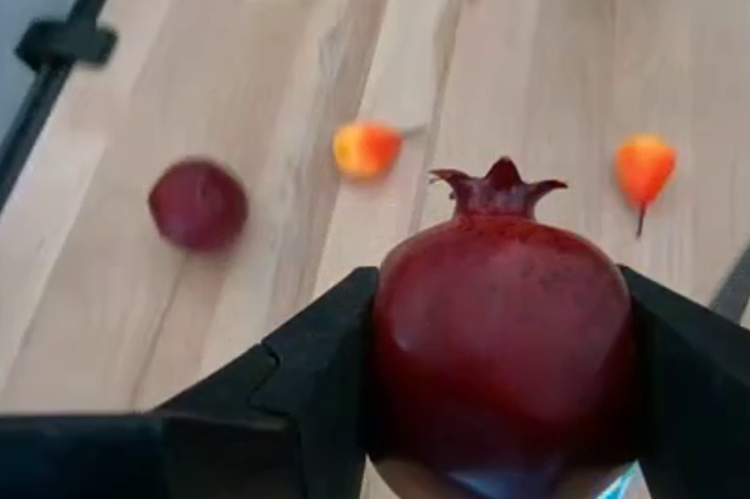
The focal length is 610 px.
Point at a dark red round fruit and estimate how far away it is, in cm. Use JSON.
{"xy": [197, 196], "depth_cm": 28.6}
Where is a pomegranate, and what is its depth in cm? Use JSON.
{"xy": [503, 321], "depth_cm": 8.3}
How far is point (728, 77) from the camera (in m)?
0.351
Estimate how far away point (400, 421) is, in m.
0.084
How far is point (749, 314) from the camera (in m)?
0.295
